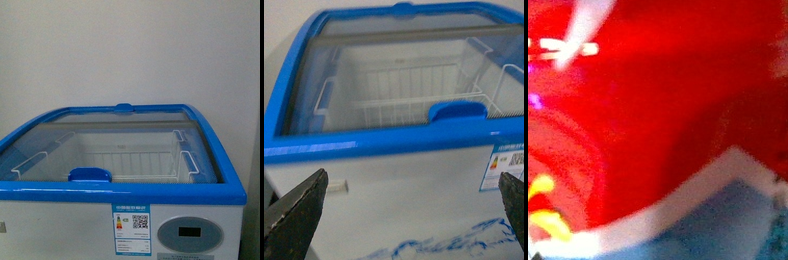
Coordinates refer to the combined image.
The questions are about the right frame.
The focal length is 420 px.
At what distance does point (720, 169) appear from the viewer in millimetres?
57

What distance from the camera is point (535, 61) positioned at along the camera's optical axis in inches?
2.04

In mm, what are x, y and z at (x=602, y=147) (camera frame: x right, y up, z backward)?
(-7, -2, -55)

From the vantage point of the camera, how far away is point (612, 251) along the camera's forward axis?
6.0 centimetres

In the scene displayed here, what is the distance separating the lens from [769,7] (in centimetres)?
5.0

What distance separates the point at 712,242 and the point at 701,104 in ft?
0.067

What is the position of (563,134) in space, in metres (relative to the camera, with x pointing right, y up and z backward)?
(-0.013, -0.001, -0.056)

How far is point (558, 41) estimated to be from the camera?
0.165 feet

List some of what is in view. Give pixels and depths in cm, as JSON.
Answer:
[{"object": "drink", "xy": [671, 43], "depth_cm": 5.0}]

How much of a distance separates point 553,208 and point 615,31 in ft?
0.091

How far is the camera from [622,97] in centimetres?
5.2

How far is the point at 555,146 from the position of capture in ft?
0.186

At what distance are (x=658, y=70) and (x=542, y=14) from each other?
1.6cm

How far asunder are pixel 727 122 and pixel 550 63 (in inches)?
0.94

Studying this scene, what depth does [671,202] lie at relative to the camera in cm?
5.8
